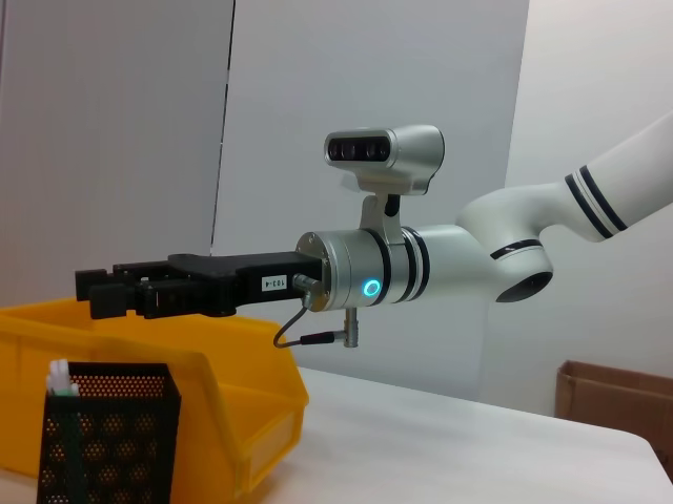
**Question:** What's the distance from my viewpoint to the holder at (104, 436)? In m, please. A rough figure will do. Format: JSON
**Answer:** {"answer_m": 0.36}

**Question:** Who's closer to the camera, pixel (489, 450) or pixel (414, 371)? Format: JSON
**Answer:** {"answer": "pixel (489, 450)"}

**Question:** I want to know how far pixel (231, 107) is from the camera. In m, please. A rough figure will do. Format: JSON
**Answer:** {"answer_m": 0.92}

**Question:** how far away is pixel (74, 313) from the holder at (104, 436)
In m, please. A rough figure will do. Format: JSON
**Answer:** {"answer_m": 0.24}

